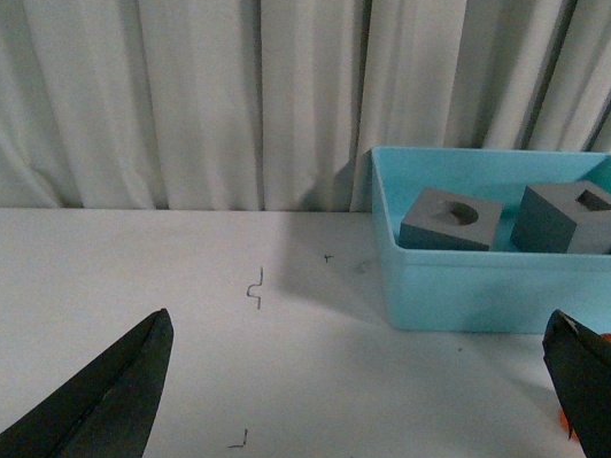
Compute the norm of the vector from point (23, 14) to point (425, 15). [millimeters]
About 448mm
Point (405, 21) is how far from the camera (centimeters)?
About 49.6cm
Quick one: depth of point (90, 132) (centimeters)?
About 56.9cm
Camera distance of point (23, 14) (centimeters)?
About 50.3cm
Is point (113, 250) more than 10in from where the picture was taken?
Yes
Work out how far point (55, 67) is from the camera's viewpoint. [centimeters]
About 51.6cm
